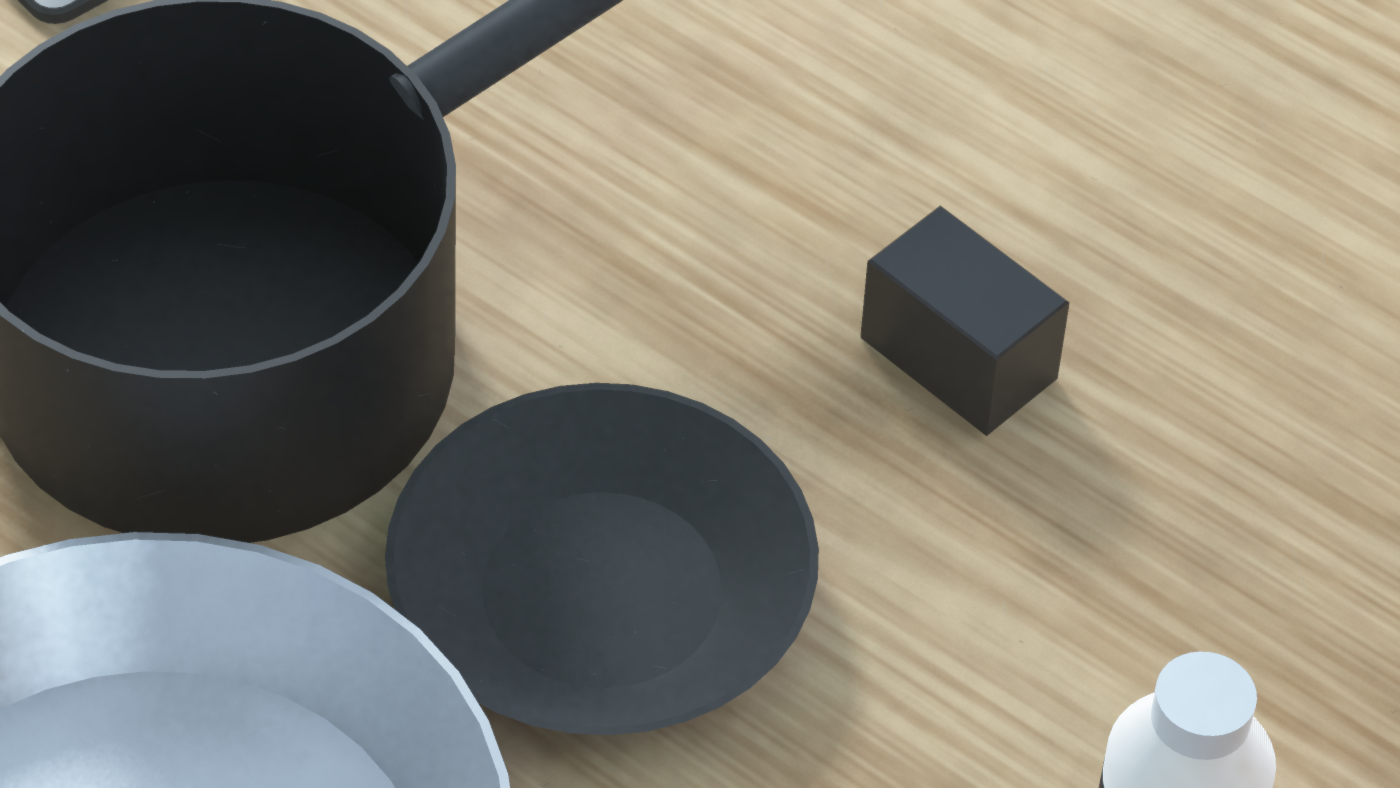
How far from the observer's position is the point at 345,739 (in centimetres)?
127.3

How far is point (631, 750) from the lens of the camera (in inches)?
50.30

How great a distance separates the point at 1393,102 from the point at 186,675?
50.8cm

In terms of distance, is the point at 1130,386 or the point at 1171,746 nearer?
the point at 1171,746

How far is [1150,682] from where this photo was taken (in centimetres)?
130.0

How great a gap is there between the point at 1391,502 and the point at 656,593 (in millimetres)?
258

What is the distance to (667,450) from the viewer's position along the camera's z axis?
1337 millimetres

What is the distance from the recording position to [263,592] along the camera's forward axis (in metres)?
1.272

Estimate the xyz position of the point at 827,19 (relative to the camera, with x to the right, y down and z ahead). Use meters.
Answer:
(0.049, -0.143, 1.484)

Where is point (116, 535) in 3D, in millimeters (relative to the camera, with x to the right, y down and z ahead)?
(-190, 46, 1270)

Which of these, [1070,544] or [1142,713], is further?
[1070,544]

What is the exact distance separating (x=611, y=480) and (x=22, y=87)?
243mm

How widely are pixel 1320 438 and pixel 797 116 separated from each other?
234 mm

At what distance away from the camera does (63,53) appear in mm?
1343

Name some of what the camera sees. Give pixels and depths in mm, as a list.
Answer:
- plate (604, 557): 1320 mm

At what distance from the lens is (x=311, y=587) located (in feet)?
4.153

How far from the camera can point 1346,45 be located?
1482 millimetres
